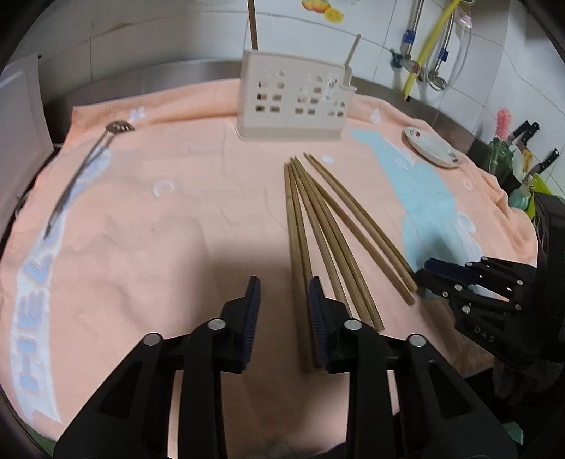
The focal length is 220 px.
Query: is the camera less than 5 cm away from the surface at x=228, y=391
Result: no
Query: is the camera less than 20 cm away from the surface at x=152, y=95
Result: no
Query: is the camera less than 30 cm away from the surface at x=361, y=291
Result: yes
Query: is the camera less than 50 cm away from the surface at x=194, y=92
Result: yes
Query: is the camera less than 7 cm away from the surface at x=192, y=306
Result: no
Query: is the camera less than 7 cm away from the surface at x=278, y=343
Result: no
